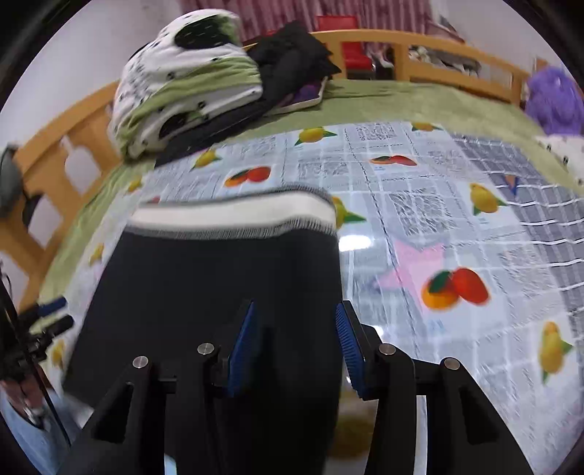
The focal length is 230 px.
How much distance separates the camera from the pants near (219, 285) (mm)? 171mm.
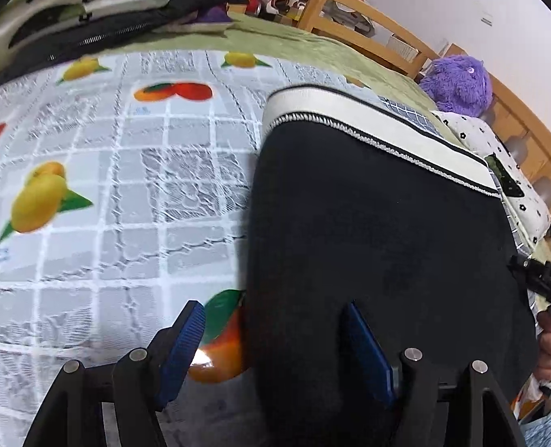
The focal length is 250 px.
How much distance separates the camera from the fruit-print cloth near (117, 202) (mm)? 144mm.
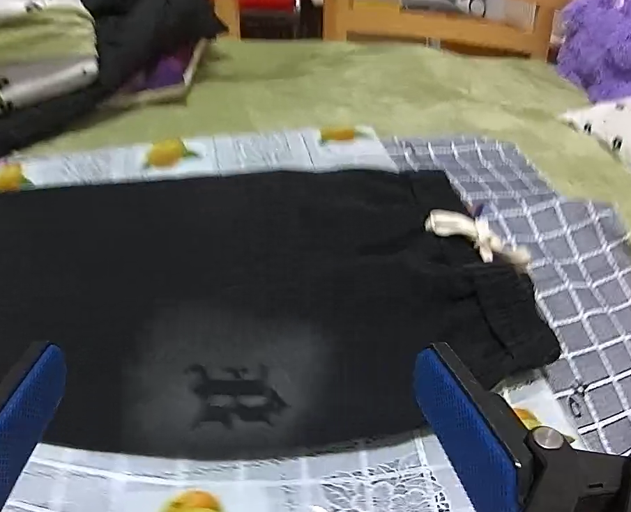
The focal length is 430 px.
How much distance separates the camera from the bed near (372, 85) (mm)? 822mm.
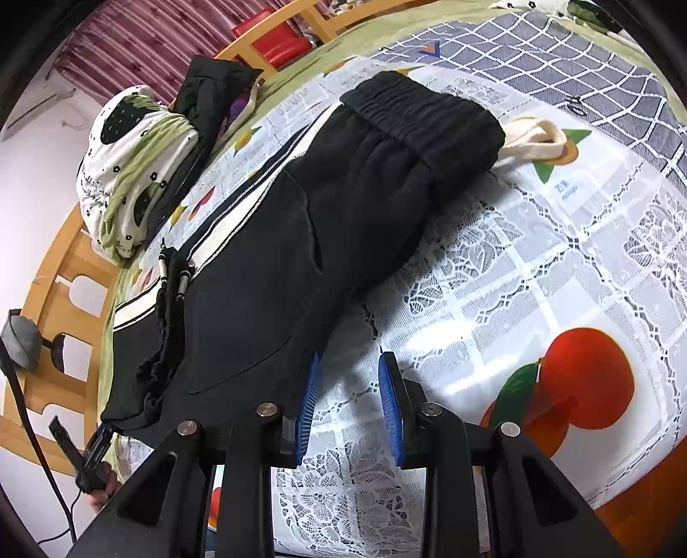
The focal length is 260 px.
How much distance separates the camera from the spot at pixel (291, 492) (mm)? 131mm.
